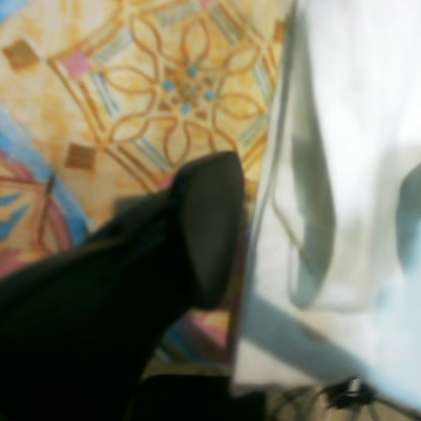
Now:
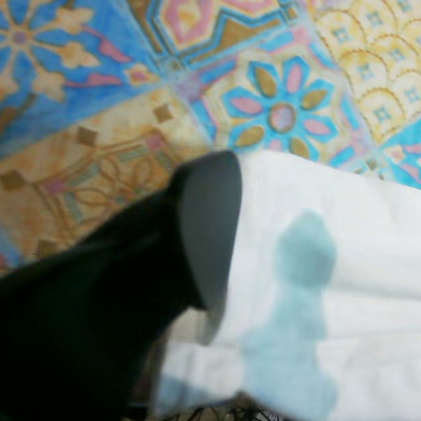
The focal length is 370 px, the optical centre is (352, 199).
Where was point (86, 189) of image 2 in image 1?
[119, 68]
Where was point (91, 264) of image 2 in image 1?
on the gripper
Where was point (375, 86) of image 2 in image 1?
out of view
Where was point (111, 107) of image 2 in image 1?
out of view
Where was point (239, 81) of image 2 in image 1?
out of view
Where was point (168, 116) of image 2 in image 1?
out of view
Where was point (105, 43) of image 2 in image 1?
out of view
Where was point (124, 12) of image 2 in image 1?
out of view
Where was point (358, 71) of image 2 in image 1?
out of view
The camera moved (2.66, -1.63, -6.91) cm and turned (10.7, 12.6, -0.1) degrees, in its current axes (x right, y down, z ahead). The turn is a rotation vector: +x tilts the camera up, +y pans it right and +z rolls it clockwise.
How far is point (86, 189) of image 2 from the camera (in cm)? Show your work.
In image 1: (119, 68)
Lens distortion: small
Corrected for the turn = (119, 68) rotated by (-10.7, -12.6, 0.1) degrees = (3, 125)
Shift in x = 3 - 86 = -83 px
Pixels from centre = 3 - 352 = -349 px
Depth = (focal length · move right - pixels from centre · move ahead) / shift = (370 · 2.66 - (-349) · (-6.91)) / (-83) = (984.2 - 2411.59) / (-83) = -1427.39 / (-83) = 17.2 cm
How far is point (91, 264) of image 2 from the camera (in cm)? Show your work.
In image 1: it moves with the camera, so can't triangulate
Depth by eye ≈ 6.3 cm
